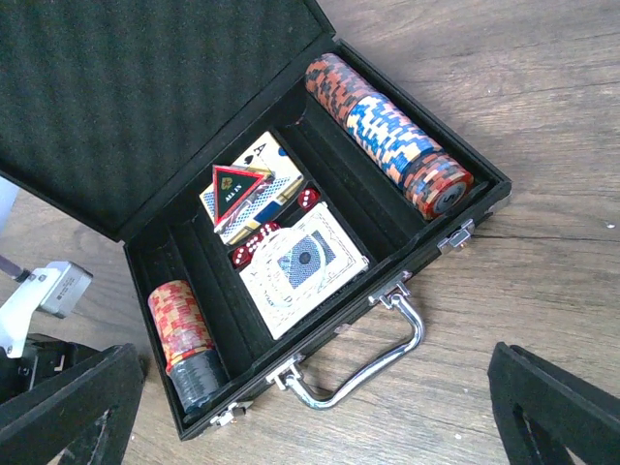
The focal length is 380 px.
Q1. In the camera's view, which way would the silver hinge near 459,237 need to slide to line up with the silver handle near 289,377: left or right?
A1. left

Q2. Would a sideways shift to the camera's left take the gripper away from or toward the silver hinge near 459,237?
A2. away from

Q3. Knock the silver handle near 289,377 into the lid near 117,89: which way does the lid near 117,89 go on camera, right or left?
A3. left

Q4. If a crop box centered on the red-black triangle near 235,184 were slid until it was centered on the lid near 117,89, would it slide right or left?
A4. left

